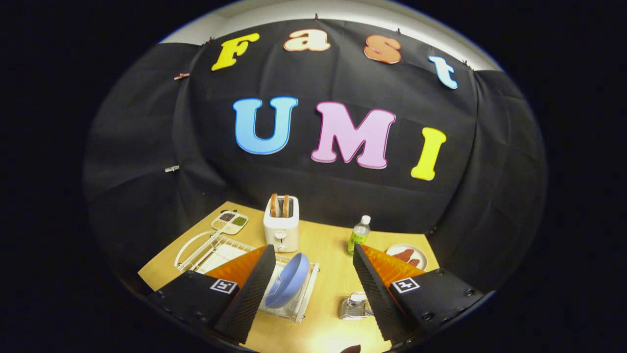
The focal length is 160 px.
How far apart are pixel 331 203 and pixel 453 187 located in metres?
0.741

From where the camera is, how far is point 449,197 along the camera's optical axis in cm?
72.3

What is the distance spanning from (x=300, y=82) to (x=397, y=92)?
0.444 meters

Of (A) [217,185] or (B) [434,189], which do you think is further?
(A) [217,185]

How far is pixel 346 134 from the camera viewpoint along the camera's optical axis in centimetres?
65.2

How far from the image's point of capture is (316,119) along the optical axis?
64.1 centimetres

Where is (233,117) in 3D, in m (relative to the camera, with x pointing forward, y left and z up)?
(0.658, 0.420, 0.370)

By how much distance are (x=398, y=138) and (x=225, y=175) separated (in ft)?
2.992

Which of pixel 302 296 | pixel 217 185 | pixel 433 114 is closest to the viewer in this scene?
pixel 302 296

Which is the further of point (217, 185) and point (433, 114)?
point (217, 185)

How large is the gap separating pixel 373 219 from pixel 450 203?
21.32 inches

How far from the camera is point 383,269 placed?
91 millimetres

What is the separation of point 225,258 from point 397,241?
72.5 centimetres

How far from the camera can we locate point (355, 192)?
29.62 inches

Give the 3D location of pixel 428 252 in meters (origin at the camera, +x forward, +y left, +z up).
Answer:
(0.538, -0.507, -0.368)

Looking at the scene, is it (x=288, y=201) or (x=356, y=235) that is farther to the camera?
(x=288, y=201)

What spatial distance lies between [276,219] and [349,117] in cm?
54.6

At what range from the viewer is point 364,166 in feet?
2.300

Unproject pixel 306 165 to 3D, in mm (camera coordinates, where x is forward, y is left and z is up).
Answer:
(724, 50, 90)

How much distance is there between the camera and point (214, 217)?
66.3 centimetres

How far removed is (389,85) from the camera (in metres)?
0.547

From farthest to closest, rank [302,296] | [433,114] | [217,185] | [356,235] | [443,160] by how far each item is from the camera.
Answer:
[217,185] → [443,160] → [433,114] → [356,235] → [302,296]

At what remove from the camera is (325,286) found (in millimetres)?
405
